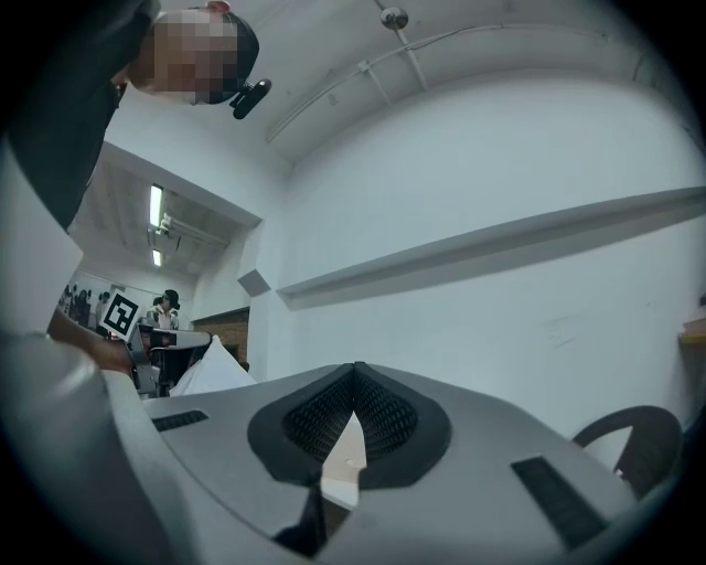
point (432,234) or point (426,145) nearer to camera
Point (432,234).

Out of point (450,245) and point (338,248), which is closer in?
Point (450,245).

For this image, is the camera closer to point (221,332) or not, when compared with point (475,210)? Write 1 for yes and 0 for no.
0

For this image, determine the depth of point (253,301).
136.0 centimeters.

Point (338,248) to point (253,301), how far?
97.9 centimeters.

